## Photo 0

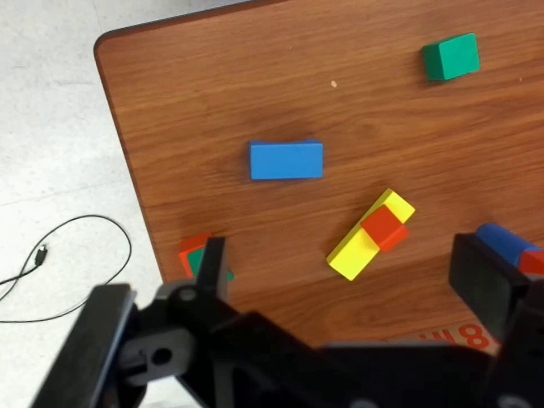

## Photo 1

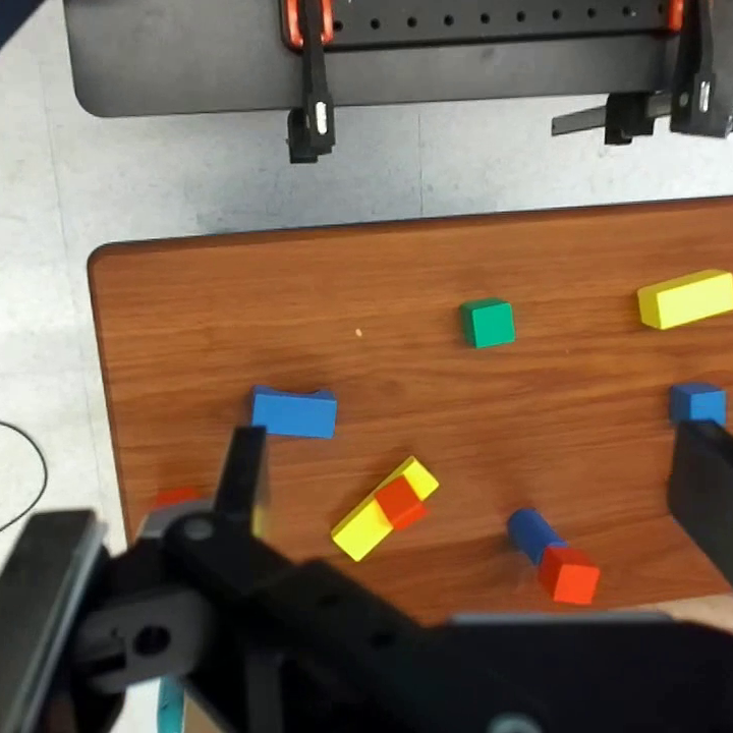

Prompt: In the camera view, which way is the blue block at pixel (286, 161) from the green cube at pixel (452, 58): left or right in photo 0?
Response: Left

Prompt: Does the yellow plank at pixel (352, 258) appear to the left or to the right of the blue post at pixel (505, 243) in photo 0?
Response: Left

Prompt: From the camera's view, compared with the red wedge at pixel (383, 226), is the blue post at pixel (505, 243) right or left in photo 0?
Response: Right

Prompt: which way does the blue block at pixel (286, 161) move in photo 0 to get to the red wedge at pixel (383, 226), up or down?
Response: Down

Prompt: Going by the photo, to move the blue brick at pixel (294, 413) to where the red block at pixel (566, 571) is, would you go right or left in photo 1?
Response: Right

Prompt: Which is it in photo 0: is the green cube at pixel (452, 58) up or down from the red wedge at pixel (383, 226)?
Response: Up

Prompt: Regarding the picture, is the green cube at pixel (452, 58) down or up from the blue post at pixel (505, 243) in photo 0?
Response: Up

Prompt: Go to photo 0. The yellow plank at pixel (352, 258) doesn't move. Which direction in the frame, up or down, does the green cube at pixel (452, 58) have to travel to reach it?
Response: Down

